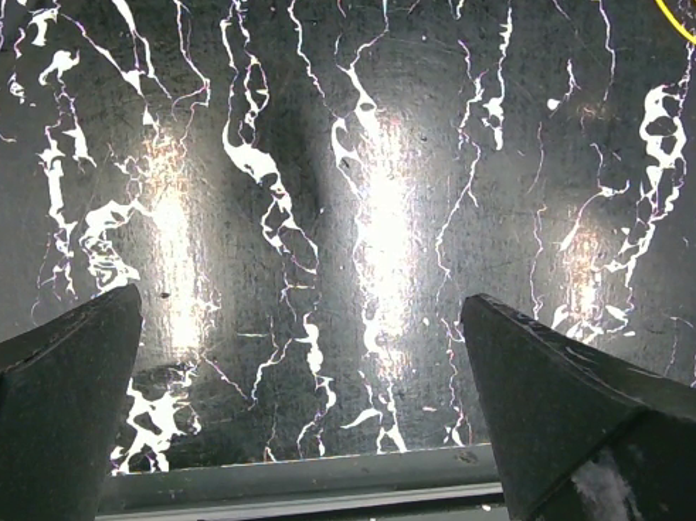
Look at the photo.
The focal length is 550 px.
How far from the camera would you say the point at [496, 119] is, in cm? Just the number.
28.8
How far does the point at [308, 326] lie from the point of view of this shot, in cm? Just the number.
30.5
What depth would a depth sensor at the camera report for the point at [182, 450], in cm? Just the number.
31.5
how much behind the point at [38, 358] is the point at [108, 72]
Use cm. Just the number.
16.8
Report the depth value at the point at [125, 218]. Use cm. Just the number.
27.7
